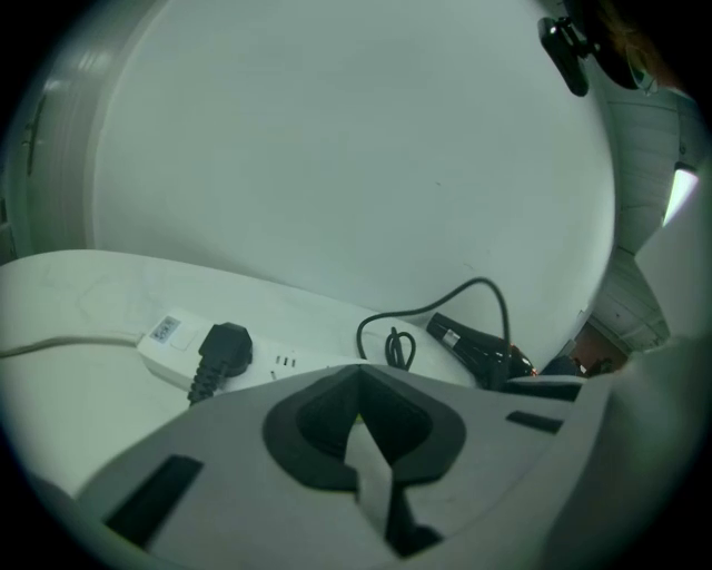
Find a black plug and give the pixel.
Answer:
[224, 346]

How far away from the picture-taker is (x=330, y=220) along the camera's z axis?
0.22 meters

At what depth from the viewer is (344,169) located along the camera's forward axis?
19.1 cm

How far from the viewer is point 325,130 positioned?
161mm

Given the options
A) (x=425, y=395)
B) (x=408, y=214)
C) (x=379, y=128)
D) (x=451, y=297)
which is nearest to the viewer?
(x=425, y=395)

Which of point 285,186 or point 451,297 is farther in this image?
point 451,297

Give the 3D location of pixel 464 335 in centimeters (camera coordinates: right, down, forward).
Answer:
(20.8, 10.0, 28.5)

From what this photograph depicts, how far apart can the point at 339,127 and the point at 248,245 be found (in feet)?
0.68

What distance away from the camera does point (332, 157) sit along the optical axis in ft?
0.60

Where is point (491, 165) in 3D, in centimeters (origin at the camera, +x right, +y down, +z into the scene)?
(22.7, -20.1, 20.3)

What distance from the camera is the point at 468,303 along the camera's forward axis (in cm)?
33.4

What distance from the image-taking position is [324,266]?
26.1cm

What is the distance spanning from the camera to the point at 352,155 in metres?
0.18

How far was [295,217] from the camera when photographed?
0.22 m

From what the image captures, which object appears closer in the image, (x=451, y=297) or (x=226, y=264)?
(x=226, y=264)

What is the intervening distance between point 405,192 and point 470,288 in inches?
9.59

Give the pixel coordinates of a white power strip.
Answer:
(166, 340)

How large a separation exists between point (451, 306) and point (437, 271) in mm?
102

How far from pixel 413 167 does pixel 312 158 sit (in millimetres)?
134
